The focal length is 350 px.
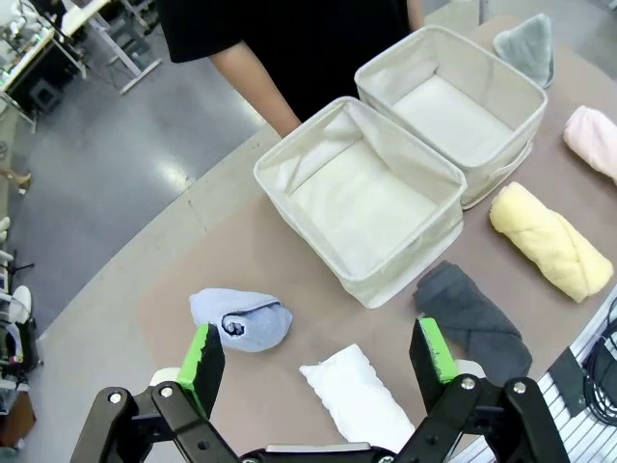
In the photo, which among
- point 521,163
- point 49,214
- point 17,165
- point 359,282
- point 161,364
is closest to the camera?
point 359,282

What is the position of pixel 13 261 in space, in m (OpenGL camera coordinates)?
(-2.769, -0.253, -2.446)

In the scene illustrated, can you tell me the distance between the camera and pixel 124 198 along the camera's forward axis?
2186 mm

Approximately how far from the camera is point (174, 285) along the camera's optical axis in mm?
670

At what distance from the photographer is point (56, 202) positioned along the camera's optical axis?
2.528 metres

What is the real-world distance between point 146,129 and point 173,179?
2.258ft

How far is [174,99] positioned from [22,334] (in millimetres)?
2142

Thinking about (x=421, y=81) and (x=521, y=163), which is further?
(x=421, y=81)

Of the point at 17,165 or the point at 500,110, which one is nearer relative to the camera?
the point at 500,110

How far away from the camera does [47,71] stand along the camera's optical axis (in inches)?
127.63

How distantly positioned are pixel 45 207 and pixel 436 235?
3.319 m

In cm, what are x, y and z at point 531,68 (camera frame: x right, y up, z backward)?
(45.5, 33.6, -54.5)

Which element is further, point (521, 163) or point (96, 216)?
point (96, 216)

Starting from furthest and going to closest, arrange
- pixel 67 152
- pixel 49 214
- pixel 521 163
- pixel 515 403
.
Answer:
pixel 67 152
pixel 49 214
pixel 521 163
pixel 515 403

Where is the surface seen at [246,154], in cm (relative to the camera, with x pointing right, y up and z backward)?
(-34.5, 45.8, -193.9)

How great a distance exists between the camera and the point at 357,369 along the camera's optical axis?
0.457 m

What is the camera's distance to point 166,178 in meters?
2.110

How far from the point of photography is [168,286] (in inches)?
26.53

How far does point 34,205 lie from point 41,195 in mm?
146

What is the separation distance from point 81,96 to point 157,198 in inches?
93.10

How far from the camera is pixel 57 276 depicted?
214.7 centimetres

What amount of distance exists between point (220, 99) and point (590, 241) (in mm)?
2301

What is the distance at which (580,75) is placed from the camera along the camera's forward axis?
56.9 cm
